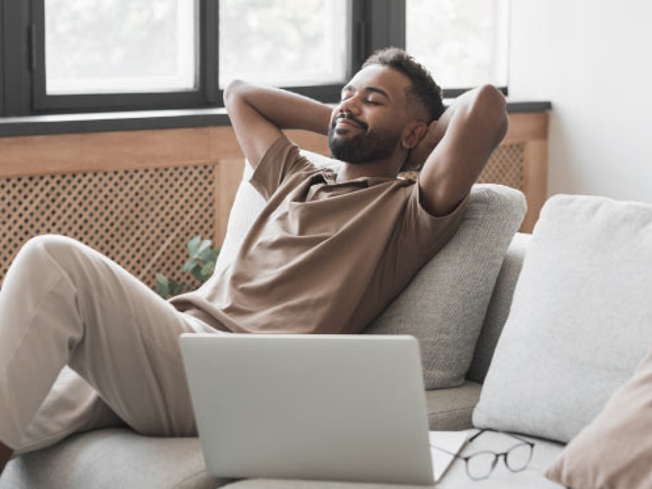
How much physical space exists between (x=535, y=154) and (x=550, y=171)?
11 cm

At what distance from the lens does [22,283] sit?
1.89 meters

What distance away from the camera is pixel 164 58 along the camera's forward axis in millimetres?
4082

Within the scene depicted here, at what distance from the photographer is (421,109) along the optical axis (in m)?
2.53

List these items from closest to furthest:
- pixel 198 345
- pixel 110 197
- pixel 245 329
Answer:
1. pixel 198 345
2. pixel 245 329
3. pixel 110 197

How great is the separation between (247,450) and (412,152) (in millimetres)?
984

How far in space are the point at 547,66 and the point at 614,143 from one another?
1.51 feet

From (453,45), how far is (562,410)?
127 inches

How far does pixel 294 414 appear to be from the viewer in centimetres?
170

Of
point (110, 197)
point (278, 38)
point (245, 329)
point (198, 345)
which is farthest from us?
point (278, 38)

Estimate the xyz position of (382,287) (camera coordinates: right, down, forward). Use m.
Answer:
(0.11, 0.08, 2.24)

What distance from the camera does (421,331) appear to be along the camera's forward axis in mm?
2192

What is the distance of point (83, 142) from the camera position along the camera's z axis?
3559mm

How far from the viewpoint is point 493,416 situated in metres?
1.98

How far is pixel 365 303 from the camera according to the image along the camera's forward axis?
7.32 feet

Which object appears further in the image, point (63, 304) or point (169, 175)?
point (169, 175)

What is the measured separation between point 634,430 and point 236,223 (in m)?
1.26

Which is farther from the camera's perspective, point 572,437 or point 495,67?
point 495,67

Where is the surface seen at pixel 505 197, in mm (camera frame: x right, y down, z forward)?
(344, -90, 2248)

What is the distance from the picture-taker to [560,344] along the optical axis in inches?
75.0

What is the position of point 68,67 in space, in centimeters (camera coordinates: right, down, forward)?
(-85, -59, 387)

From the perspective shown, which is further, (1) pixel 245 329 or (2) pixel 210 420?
(1) pixel 245 329

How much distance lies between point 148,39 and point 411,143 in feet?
5.82
